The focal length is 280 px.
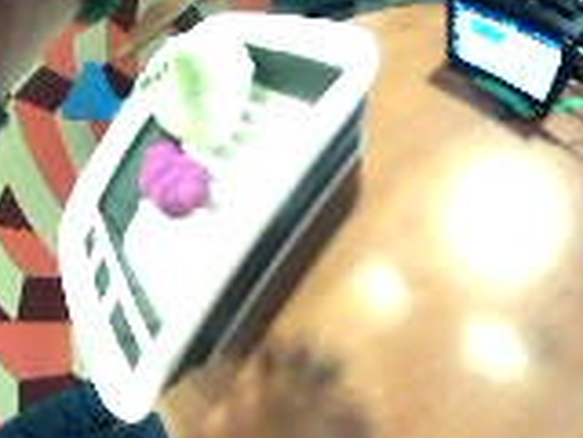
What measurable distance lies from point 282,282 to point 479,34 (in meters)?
0.308

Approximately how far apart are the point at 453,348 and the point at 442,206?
122 millimetres

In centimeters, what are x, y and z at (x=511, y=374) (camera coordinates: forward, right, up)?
(15.5, 17.1, -12.3)

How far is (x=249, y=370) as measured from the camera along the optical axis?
256mm

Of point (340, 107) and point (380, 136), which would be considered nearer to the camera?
point (340, 107)

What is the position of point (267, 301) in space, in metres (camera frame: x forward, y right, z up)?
(0.275, -0.024, -0.083)

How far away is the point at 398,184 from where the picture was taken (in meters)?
0.251

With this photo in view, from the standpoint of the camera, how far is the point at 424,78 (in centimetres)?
27.2

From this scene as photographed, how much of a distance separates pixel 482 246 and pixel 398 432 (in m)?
0.170

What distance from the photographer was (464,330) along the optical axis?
0.185 meters

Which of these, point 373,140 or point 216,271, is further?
point 373,140

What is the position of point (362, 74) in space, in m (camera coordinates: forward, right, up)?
(0.160, 0.045, 0.092)

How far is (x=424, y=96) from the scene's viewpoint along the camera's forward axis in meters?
0.266

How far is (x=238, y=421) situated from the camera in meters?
0.242

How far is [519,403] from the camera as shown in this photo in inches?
5.62

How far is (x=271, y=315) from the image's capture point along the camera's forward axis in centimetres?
26.7

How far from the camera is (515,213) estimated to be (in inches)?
7.54

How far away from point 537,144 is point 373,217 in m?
0.180

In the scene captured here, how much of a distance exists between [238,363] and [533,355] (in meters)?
0.273

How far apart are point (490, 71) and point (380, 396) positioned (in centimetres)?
32.1

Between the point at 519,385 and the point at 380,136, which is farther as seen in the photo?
the point at 380,136
